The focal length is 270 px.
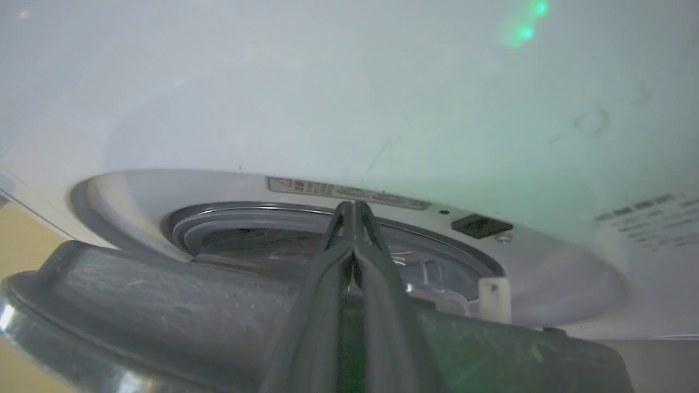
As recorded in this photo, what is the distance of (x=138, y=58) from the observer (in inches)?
2.38

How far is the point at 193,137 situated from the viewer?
3.23 inches

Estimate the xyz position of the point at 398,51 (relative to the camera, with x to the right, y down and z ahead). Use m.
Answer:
(0.010, -0.028, 0.052)

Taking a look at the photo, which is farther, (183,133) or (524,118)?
(183,133)

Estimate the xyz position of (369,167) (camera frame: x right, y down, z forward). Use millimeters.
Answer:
(6, -8, 82)

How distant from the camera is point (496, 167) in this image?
0.07 m

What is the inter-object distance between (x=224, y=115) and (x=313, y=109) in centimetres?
2.6

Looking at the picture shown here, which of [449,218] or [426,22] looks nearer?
[426,22]

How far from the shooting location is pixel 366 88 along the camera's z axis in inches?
2.35

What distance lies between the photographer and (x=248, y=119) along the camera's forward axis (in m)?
0.07

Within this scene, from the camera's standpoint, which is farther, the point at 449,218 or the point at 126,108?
the point at 449,218

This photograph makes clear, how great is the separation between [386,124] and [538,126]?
0.115 feet

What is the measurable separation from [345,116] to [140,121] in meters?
0.06

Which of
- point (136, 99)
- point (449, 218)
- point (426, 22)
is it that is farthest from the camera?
point (449, 218)

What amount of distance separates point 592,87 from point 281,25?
0.205 feet

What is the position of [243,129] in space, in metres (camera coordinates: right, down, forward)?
(-0.029, -0.018, 0.076)

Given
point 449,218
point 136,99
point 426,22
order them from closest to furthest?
point 426,22, point 136,99, point 449,218

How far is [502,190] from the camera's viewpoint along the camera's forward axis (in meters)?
0.08

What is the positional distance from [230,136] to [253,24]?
0.04 m

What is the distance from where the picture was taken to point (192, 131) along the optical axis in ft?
0.26

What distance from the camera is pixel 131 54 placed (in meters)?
0.06

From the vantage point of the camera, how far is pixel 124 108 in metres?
0.08
